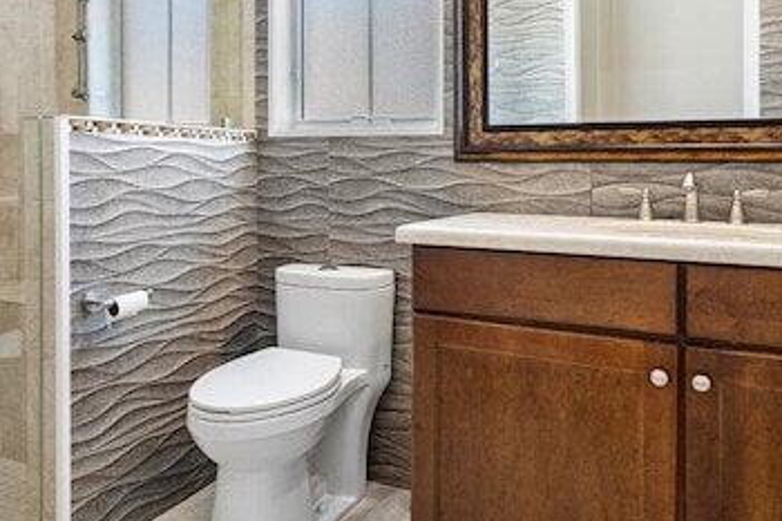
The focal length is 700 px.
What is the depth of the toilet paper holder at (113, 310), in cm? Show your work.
Edge pixels: (75, 306), (152, 306)
True size ≈ 20.9 cm
Size in pixels = 152 - 75 = 77 px
Distance = focal length * true size / size in pixels = 700 * 20.9 / 77 = 190.0 cm
